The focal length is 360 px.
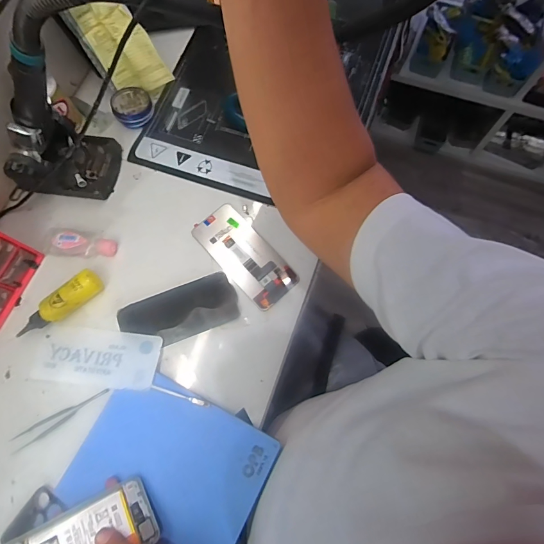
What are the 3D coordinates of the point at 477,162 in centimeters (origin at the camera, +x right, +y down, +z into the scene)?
(77.4, -41.2, 134.4)

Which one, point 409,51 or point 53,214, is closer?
point 53,214

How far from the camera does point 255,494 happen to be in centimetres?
42.6

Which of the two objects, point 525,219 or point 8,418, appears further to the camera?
point 525,219

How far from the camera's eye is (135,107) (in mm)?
572

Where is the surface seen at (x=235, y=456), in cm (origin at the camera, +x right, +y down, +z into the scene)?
(-4.4, 22.6, 43.8)

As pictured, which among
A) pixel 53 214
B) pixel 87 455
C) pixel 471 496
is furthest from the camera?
pixel 53 214

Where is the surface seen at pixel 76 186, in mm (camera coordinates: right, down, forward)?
(-294, -129, 537)

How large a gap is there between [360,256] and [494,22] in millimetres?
1266

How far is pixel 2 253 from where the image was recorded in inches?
18.75

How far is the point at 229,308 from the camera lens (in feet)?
1.610

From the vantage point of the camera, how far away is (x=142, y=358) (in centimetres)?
47.3

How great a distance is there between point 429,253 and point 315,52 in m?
0.157

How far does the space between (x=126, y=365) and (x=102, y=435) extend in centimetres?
8.7

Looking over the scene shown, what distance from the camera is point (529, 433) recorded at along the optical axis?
0.198m

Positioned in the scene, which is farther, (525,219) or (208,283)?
(525,219)

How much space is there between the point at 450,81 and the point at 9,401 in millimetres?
1413

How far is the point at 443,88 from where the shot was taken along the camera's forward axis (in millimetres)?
1171

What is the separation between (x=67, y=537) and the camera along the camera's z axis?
14.83 inches

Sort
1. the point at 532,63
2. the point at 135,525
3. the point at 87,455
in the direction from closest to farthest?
the point at 135,525 → the point at 87,455 → the point at 532,63

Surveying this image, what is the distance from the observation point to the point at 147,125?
576mm

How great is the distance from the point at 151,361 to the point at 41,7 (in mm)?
381

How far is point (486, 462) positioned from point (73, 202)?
1.947 ft
